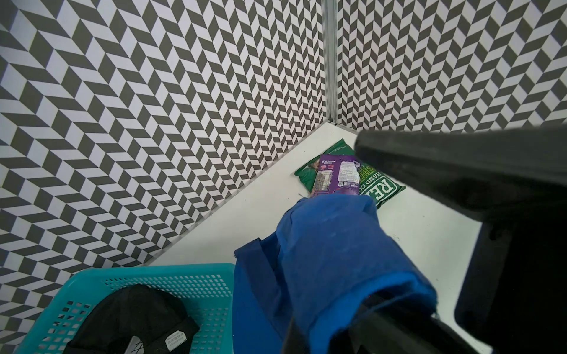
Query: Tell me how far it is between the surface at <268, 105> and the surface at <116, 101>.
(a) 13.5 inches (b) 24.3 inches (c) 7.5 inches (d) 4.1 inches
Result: (a)
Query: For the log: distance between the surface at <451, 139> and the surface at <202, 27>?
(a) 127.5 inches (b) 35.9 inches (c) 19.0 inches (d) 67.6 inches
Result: (c)
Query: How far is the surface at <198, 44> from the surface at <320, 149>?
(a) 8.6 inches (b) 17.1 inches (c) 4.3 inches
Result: (b)
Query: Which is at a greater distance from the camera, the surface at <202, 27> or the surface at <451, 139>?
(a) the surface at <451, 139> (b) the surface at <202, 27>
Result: (b)
